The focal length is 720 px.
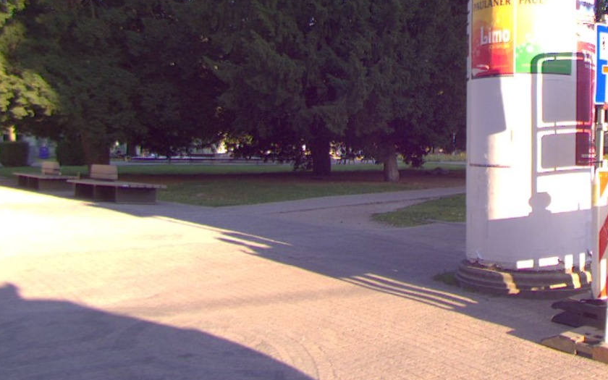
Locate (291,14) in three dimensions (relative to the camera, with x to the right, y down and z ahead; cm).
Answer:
(-33, -494, 2118)

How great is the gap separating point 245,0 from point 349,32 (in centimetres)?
336

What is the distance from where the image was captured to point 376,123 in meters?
20.3

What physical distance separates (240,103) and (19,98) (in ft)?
22.4

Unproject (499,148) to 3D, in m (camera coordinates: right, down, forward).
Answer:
(1.93, -0.39, 6.92)

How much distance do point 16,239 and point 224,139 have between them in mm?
28054

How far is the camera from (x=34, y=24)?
28.7 m

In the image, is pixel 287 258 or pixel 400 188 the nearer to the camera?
pixel 287 258

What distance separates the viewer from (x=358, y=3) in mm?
20631

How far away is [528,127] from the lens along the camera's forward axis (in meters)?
6.73

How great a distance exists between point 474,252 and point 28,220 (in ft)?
28.1

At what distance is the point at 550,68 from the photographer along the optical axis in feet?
21.9

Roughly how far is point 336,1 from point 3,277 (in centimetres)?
1520

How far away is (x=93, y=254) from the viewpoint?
906cm

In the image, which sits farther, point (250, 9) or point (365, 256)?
point (250, 9)

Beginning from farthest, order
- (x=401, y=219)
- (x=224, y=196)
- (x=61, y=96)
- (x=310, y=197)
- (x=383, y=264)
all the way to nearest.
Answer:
1. (x=61, y=96)
2. (x=224, y=196)
3. (x=310, y=197)
4. (x=401, y=219)
5. (x=383, y=264)

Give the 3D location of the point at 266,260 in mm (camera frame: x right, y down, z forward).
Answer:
(-407, 789, 8693)

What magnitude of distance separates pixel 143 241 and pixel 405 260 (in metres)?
3.56

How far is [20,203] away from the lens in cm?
1649

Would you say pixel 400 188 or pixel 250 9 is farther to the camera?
pixel 250 9

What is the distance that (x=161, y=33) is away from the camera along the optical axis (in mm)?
26128

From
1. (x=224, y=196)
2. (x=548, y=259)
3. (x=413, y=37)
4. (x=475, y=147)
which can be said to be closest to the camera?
(x=548, y=259)

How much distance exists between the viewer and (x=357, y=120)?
20442 millimetres
